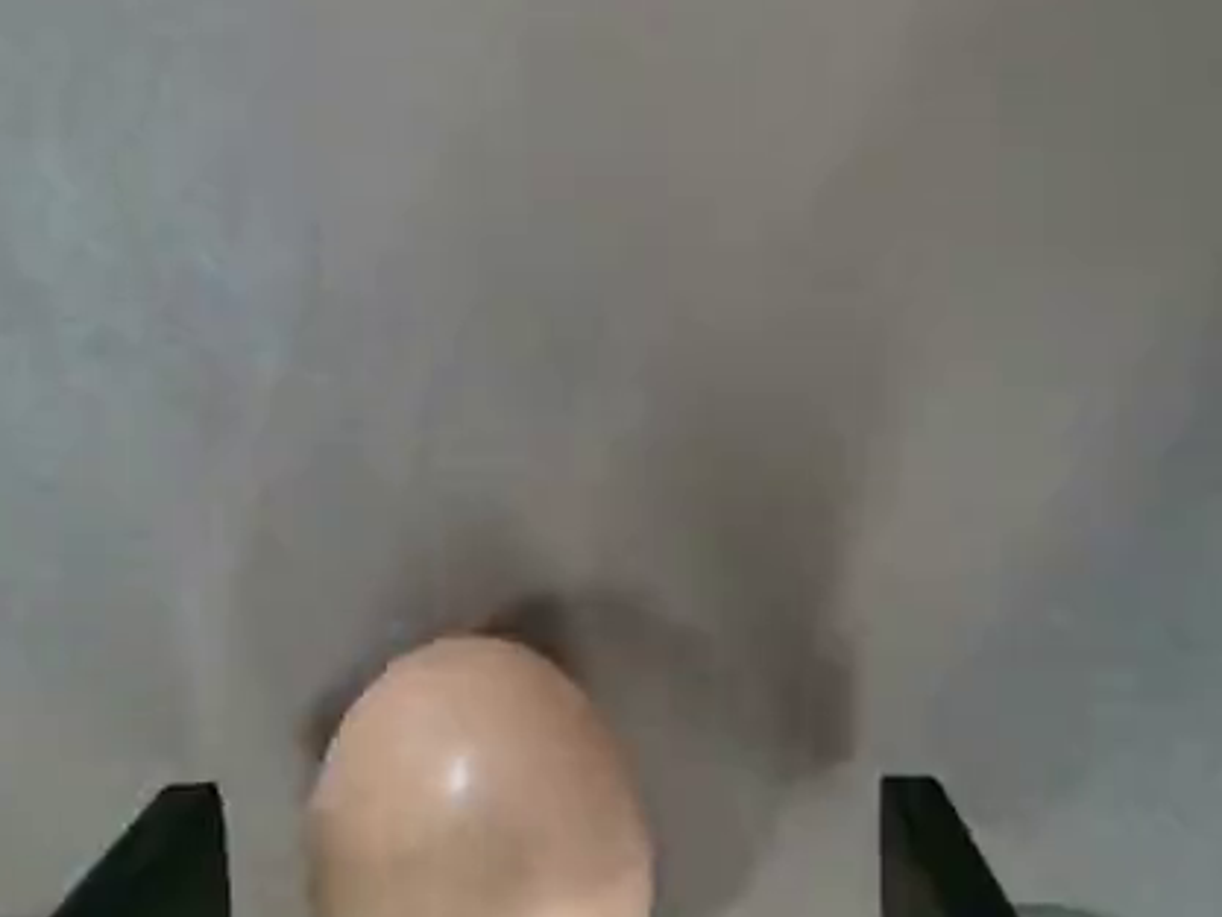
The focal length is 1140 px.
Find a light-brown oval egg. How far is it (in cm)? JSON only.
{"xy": [482, 856], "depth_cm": 12.3}
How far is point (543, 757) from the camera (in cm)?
12.8
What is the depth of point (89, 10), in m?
0.143
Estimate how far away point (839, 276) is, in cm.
14.4
